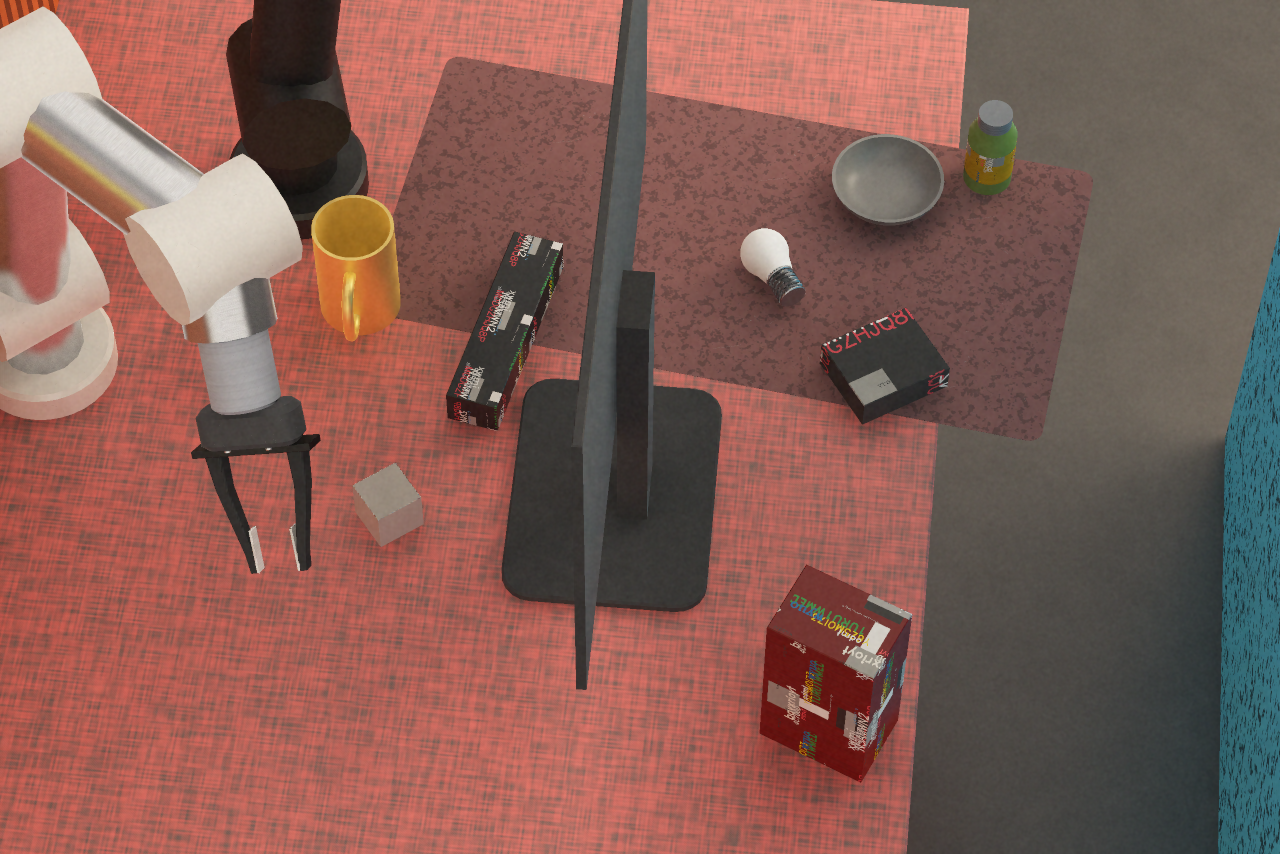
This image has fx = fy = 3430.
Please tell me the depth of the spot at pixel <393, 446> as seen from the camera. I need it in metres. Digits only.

2.90

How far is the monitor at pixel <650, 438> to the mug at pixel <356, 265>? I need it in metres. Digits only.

0.30

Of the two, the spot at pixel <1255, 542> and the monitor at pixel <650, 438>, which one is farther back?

spot at pixel <1255, 542>

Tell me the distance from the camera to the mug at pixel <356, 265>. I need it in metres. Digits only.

2.89

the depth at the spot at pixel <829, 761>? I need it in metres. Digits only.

2.72

